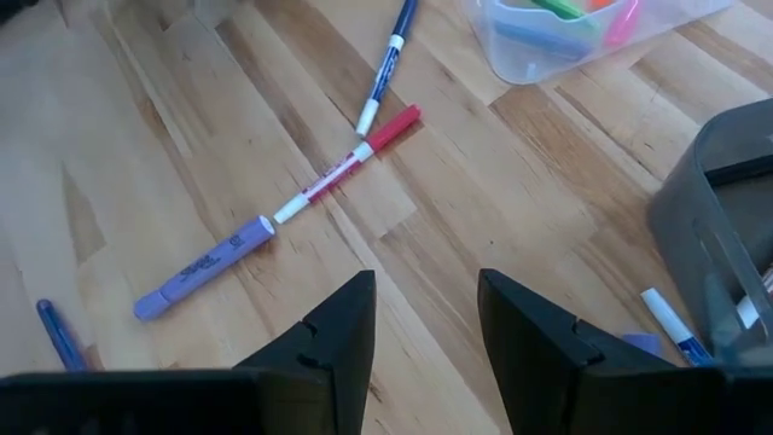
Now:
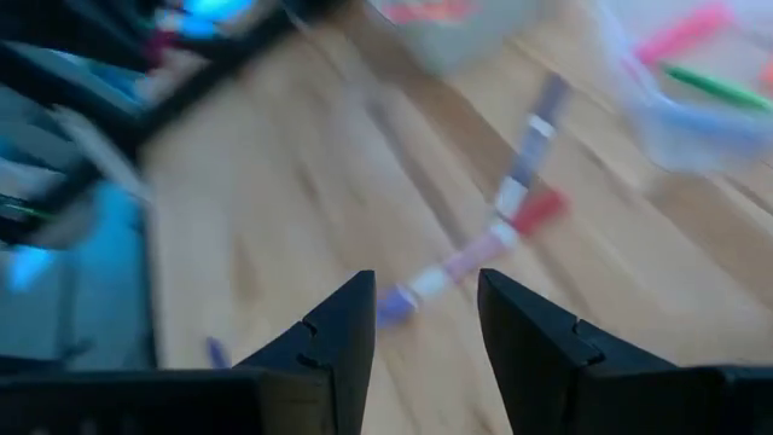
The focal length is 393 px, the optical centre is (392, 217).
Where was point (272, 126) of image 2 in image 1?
[100, 46]
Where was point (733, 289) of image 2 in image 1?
[557, 186]
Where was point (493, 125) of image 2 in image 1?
[350, 41]
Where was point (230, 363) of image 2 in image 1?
[67, 321]
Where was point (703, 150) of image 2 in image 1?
[538, 62]
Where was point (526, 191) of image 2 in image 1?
[377, 105]
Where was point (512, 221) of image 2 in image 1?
[368, 137]
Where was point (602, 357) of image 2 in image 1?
on the gripper
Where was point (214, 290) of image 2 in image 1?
[39, 243]
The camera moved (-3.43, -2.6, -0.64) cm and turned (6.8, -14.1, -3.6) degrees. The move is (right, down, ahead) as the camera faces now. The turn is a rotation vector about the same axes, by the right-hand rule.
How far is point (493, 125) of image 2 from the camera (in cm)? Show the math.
Match in image 1: (350, 41)
Lens distortion: small
Without the rotation = (350, 41) rotated by (-6.8, 14.1, 3.6) degrees = (456, 94)
Shift in x = 456 - 493 = -37 px
Pixels from centre = 456 - 392 = 64 px
Depth = (focal length · move right - pixels from centre · move ahead) / shift = (393 · (-3.43) - 64 · (-0.64)) / (-37) = (-1347.99 - (-40.96)) / (-37) = -1307.03 / (-37) = 35.3 cm
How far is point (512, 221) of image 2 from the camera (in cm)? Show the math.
Match in image 1: (368, 137)
Lens distortion: small
Without the rotation = (368, 137) rotated by (-6.8, 14.1, 3.6) degrees = (469, 186)
Shift in x = 469 - 512 = -43 px
Pixels from centre = 469 - 392 = 77 px
Depth = (focal length · move right - pixels from centre · move ahead) / shift = (393 · (-3.43) - 77 · (-0.64)) / (-43) = (-1347.99 - (-49.28)) / (-43) = -1298.71 / (-43) = 30.2 cm
